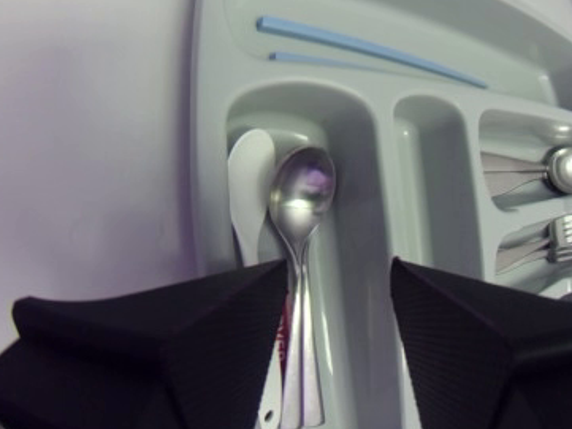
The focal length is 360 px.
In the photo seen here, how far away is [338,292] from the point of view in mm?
156

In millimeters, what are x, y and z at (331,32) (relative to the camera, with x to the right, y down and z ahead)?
(22, -95, 170)

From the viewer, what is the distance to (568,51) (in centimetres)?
23.0

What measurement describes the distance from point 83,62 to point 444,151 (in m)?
0.170

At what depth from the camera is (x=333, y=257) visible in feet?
0.513

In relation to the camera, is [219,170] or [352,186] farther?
[352,186]

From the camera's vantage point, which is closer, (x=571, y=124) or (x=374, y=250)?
(x=374, y=250)

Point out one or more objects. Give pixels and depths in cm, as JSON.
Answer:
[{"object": "white spoon", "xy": [252, 179], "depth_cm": 14.4}, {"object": "organizer", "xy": [214, 95], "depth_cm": 11.5}, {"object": "metal spoon", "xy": [306, 190], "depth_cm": 14.3}]

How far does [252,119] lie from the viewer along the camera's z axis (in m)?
0.142

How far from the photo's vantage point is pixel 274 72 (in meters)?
0.122

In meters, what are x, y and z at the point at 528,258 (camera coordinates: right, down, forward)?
(0.180, 0.039, 0.227)

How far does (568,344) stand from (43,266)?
0.158m

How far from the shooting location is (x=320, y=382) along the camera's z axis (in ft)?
0.509

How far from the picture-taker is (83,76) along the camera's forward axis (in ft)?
0.413

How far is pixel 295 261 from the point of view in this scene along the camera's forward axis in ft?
0.492

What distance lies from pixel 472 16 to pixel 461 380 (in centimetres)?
23.0

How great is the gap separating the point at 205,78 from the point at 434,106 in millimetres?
102

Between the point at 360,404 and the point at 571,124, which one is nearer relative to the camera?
the point at 360,404
